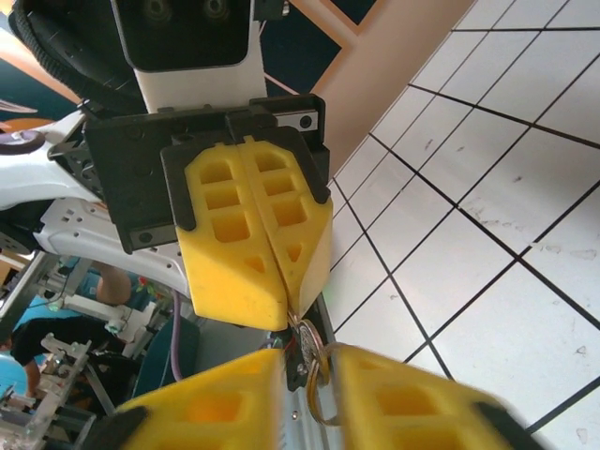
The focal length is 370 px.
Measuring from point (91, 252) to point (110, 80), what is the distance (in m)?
0.278

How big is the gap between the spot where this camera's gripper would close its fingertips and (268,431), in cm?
3.6

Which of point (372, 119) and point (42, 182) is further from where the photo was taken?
point (372, 119)

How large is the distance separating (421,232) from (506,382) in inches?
7.10

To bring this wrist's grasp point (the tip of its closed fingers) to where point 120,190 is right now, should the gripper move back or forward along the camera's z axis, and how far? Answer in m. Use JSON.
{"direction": "forward", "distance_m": 0.055}

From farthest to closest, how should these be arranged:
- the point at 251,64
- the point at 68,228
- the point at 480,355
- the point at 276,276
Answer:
the point at 68,228 → the point at 480,355 → the point at 251,64 → the point at 276,276

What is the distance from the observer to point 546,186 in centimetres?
30.0

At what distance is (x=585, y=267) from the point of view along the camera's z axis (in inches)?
9.60

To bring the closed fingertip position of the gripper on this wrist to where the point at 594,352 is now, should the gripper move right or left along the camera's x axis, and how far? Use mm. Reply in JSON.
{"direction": "right", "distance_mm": 172}

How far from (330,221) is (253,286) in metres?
0.034

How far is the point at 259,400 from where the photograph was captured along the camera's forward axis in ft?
0.212

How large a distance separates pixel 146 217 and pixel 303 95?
9.0cm

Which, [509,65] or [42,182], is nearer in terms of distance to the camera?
[42,182]

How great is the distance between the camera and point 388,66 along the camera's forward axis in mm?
649

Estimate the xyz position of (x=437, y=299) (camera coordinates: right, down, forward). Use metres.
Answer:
(0.125, 0.064, 0.334)

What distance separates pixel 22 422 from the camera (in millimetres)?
2517

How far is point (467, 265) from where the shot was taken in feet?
1.067

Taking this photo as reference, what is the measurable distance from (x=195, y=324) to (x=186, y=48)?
776mm

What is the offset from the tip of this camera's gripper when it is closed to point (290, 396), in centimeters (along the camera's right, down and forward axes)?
(-1.3, 16.4, 34.4)

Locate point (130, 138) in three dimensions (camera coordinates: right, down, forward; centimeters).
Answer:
(-6.3, -3.4, 13.7)

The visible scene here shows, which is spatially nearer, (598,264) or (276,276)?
(276,276)

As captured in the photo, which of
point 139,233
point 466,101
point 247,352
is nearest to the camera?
point 139,233

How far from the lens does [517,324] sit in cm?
26.2

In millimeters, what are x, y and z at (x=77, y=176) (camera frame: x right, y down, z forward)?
(-165, -39, 273)

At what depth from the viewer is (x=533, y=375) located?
0.777 feet

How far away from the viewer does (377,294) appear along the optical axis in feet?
1.337

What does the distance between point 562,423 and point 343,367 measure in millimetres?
214
